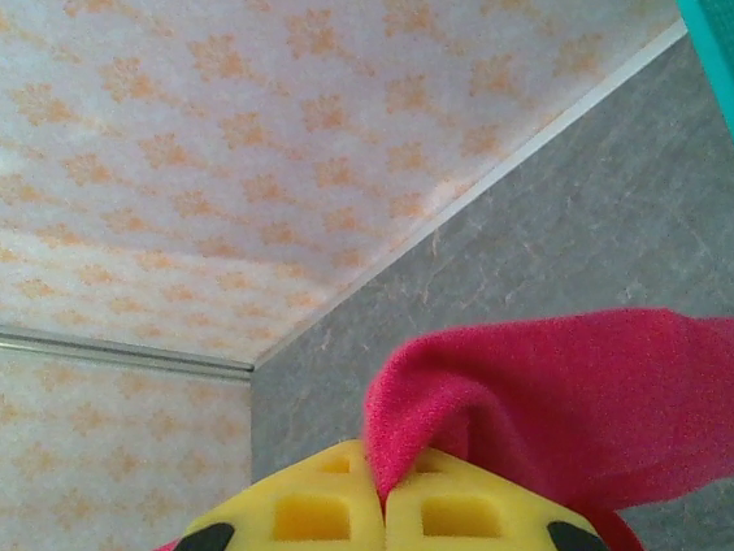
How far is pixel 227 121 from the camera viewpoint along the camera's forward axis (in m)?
0.56

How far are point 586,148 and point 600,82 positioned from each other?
0.264 ft

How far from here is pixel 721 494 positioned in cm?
37.1

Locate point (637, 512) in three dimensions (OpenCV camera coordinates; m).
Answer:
(0.226, 0.198, 0.412)

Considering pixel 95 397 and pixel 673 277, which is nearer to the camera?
pixel 673 277

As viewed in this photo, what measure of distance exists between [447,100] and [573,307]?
265 mm

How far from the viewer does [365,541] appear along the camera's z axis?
0.197 feet

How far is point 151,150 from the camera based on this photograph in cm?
57.9

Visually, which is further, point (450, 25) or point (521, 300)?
point (521, 300)

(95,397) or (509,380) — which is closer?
(509,380)

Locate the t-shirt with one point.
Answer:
[551,382]

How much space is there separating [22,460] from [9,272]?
11.64 inches

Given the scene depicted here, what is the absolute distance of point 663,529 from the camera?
396mm

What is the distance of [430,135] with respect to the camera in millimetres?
608

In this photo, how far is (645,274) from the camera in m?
0.46

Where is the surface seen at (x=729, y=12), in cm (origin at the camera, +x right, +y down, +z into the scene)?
(28.9, -21.0, 38.9)

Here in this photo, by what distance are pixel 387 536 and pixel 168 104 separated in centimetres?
55.6

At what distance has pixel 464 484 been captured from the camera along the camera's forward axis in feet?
0.24
